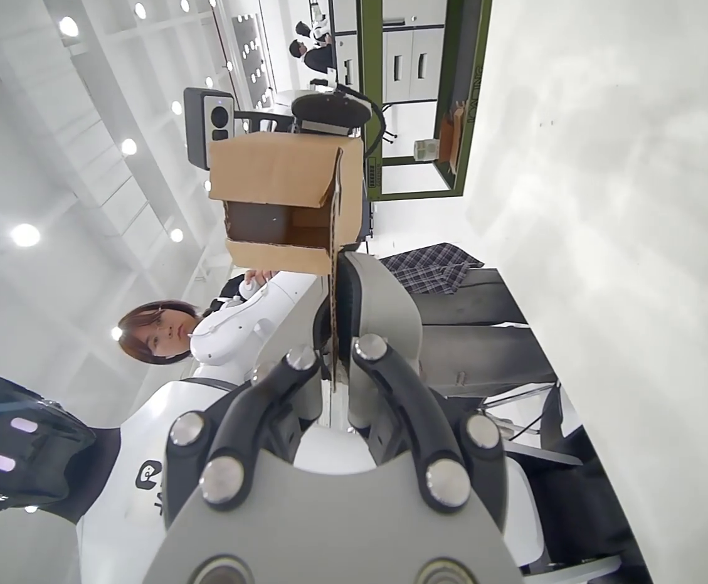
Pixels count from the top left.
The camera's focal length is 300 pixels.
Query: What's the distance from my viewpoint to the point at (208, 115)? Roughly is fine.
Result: 0.2 m
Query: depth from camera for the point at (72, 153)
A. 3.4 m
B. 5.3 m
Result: A.
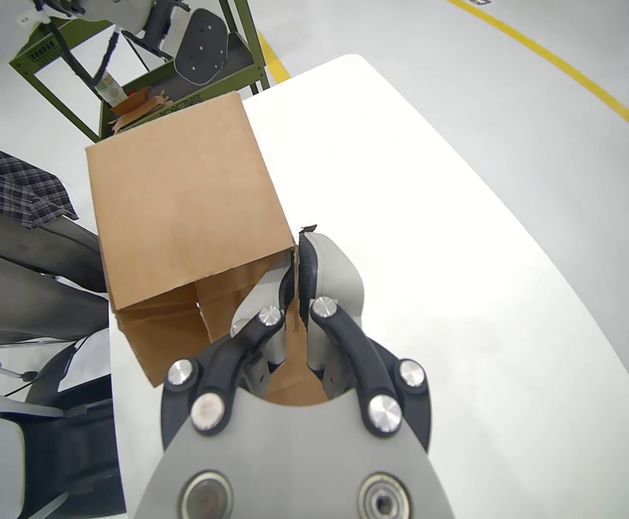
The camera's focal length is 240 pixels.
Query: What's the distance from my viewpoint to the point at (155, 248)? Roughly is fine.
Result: 0.1 m
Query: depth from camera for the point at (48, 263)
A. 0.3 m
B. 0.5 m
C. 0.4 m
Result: B.
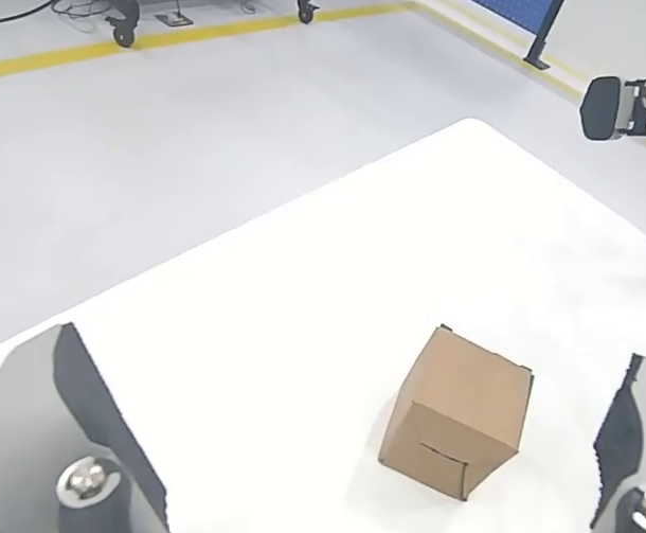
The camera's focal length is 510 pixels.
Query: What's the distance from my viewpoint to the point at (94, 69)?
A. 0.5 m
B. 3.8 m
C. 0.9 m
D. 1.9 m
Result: D.
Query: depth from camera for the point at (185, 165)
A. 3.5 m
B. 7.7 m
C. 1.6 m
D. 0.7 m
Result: C.
